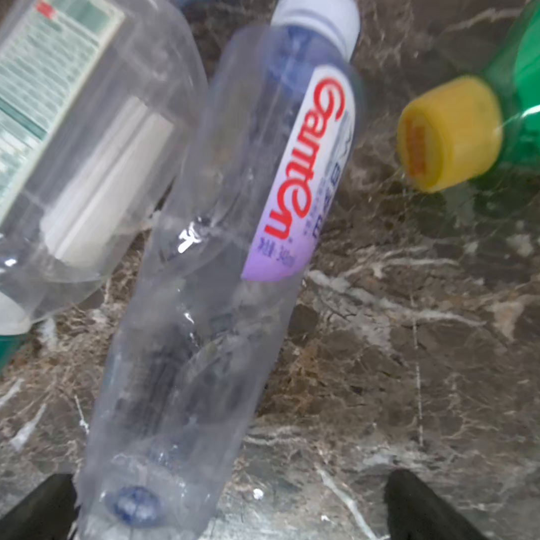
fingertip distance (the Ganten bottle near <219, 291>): 2.1 inches.
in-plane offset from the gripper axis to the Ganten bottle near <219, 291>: 0.1 inches left and 1.8 inches up.
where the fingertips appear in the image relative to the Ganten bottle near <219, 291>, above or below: Below.
